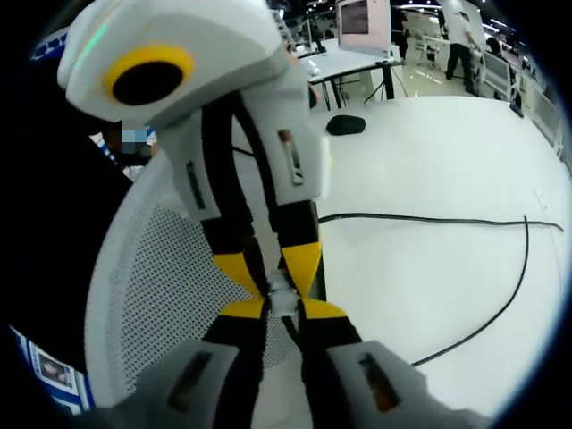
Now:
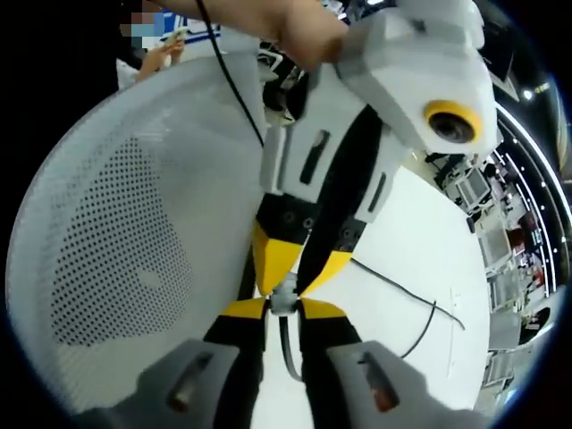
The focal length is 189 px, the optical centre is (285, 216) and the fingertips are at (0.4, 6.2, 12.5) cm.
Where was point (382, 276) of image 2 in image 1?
[455, 219]
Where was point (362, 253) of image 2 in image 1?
[417, 206]
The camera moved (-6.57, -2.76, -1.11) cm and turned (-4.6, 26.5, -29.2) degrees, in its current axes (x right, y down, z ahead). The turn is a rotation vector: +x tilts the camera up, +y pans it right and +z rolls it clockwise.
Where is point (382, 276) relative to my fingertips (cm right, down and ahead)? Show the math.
Match in image 1: (455, 219)
Lens distortion: too large to triangulate
Depth ≈ 31.5 cm
Right of the camera ≈ 18.7 cm
Down from the camera ≈ 11.5 cm
Offset = (right, down, depth) - fingertips = (18.7, 11.5, 31.5) - (0.4, 6.2, 12.5) = (18.3, 5.3, 19.0) cm
Between the fingers? no
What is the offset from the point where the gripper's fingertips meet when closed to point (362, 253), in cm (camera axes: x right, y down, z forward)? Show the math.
Match in image 1: (417, 206)
Lens distortion: too large to triangulate
Depth ≈ 33.0 cm
Right of the camera ≈ 14.5 cm
Down from the camera ≈ 6.9 cm
Offset = (right, down, depth) - fingertips = (14.5, 6.9, 33.0) - (0.4, 6.2, 12.5) = (14.1, 0.7, 20.5) cm
Between the fingers? no
